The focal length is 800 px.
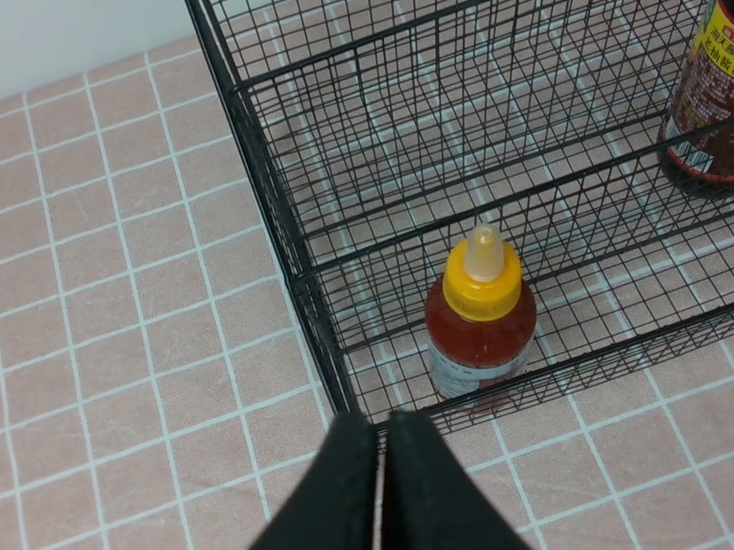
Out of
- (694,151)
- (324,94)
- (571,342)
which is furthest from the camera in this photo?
(324,94)

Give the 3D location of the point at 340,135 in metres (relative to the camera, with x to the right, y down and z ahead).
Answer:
(-0.019, -0.099, 0.566)

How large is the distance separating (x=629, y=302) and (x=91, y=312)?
34.7 centimetres

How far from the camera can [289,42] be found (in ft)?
1.98

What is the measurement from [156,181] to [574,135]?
293 mm

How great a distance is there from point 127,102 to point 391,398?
11.87 inches

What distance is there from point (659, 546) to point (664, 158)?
0.22 metres

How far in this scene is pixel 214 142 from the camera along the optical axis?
575mm

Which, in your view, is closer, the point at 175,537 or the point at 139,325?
the point at 175,537

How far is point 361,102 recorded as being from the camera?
0.57 metres

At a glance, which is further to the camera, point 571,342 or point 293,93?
point 293,93

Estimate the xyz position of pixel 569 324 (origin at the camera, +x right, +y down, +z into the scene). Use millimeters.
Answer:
(124, 31, 493)

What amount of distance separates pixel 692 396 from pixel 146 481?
12.90 inches

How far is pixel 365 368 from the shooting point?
1.628ft

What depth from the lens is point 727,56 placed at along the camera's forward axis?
0.37 meters

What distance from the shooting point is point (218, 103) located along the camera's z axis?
0.59 meters

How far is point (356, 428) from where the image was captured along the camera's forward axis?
107 millimetres

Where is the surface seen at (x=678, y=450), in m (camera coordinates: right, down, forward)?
(0.177, 0.100, 0.457)

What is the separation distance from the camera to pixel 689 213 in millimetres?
512

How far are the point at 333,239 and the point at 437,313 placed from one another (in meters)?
0.20

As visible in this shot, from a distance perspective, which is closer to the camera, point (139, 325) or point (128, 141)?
point (139, 325)

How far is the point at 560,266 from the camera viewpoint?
508mm

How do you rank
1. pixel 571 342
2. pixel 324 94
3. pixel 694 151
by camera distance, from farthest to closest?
pixel 324 94
pixel 571 342
pixel 694 151
